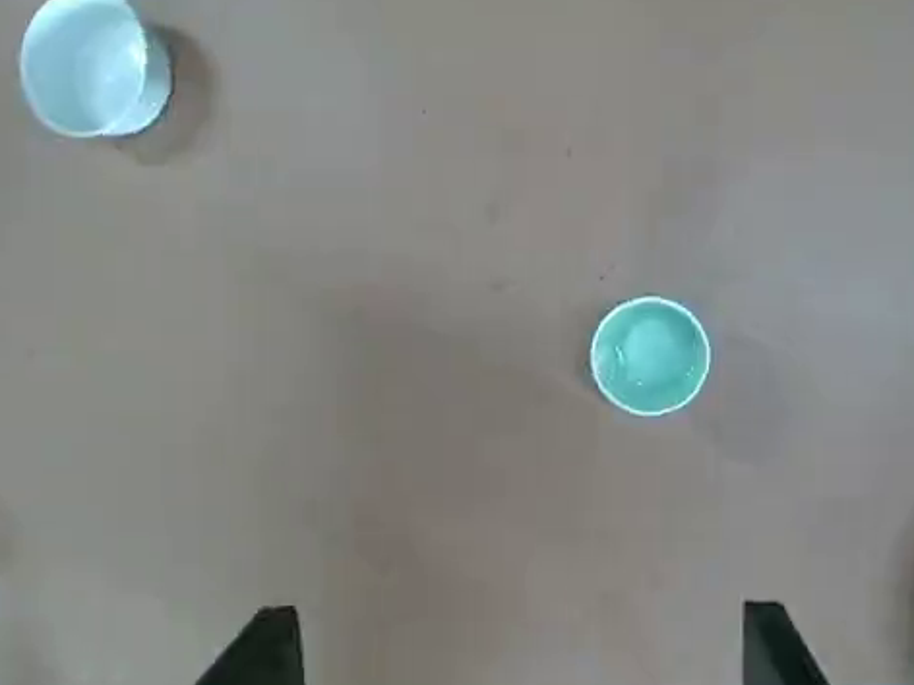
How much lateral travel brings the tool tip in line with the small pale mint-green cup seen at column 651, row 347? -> Right: 68 millimetres
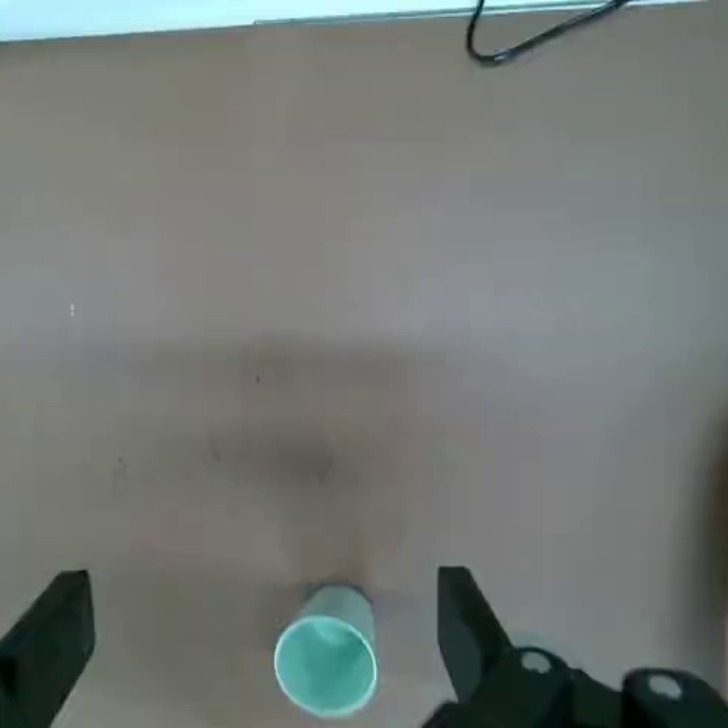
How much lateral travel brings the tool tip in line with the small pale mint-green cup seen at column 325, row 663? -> Right: 26 millimetres
